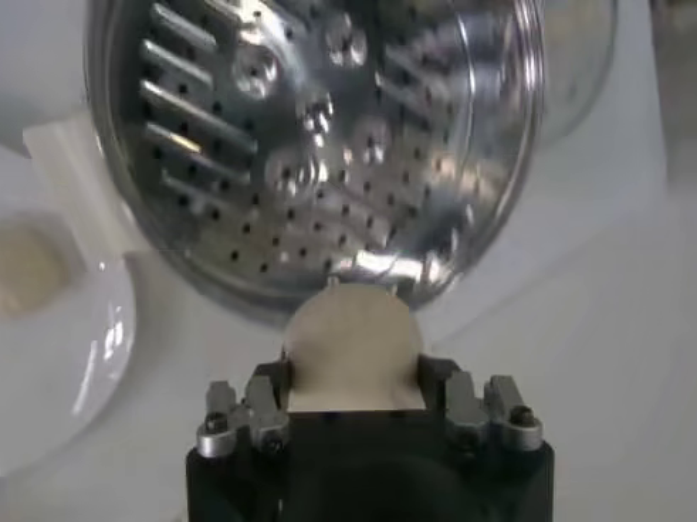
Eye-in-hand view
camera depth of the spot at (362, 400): 23.0 centimetres
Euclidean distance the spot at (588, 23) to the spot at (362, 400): 57.0 centimetres
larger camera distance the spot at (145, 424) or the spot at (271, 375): The spot at (145, 424)
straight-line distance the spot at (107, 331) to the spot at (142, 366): 5.9 centimetres
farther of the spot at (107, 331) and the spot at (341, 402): The spot at (107, 331)
